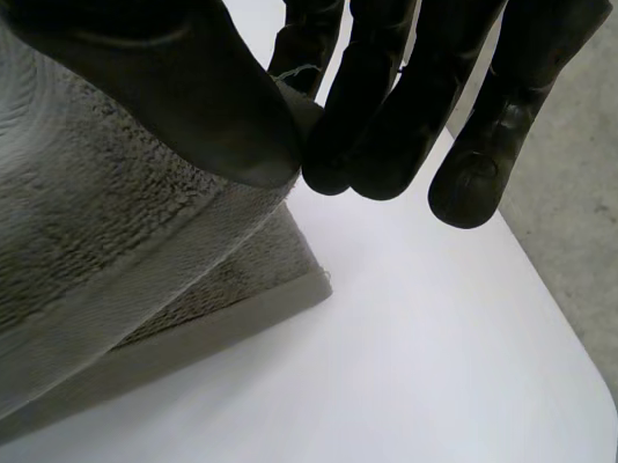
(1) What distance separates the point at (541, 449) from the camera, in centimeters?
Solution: Close to 40.1cm.
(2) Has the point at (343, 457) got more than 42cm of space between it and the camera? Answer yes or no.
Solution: no
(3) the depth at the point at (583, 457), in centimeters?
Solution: I'd say 44.9cm.
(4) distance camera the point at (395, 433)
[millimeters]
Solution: Roughly 289mm.
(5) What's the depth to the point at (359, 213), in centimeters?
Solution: 39.3cm from the camera.
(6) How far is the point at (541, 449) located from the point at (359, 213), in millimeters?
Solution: They're about 268mm apart.
